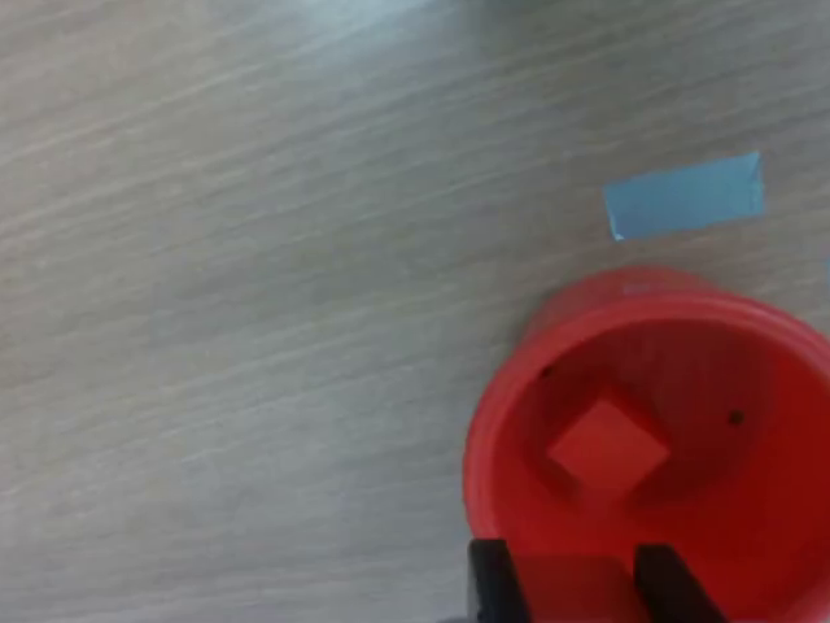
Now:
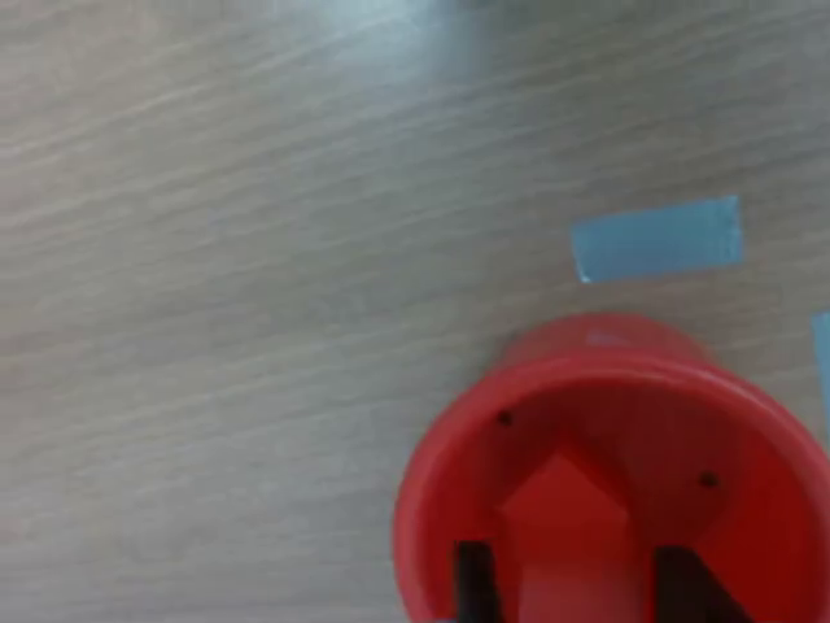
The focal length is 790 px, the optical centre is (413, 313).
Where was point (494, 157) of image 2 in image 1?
[530, 125]
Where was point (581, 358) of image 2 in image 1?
[640, 303]
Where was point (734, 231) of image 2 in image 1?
[757, 186]
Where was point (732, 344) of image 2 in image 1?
[756, 291]
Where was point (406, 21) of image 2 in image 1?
out of view
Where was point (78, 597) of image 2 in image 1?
[134, 563]
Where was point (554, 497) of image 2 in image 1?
[601, 438]
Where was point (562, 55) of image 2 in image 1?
[592, 25]
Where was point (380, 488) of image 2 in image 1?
[426, 443]
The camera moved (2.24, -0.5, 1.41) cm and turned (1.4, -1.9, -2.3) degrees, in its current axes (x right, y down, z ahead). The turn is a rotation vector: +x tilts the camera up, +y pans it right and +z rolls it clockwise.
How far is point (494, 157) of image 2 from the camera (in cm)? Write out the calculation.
In image 1: (530, 125)
Lens distortion: small
Without the rotation = (530, 125) rotated by (-1.4, 1.9, 2.3) degrees = (563, 150)
Shift in x = 563 - 494 = 69 px
Pixels from centre = 563 - 413 = 150 px
Depth = (focal length · move right - pixels from centre · move ahead) / shift = (790 · 2.24 - 150 · 1.41) / 69 = (1769.6 - 211.5) / 69 = 1558.1 / 69 = 22.6 cm
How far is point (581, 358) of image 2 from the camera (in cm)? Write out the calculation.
In image 1: (640, 303)
Lens distortion: small
Without the rotation = (640, 303) rotated by (-1.4, 1.9, 2.3) degrees = (669, 332)
Shift in x = 669 - 581 = 88 px
Pixels from centre = 669 - 413 = 256 px
Depth = (focal length · move right - pixels from centre · move ahead) / shift = (790 · 2.24 - 256 · 1.41) / 88 = (1769.6 - 360.96) / 88 = 1408.64 / 88 = 16.0 cm
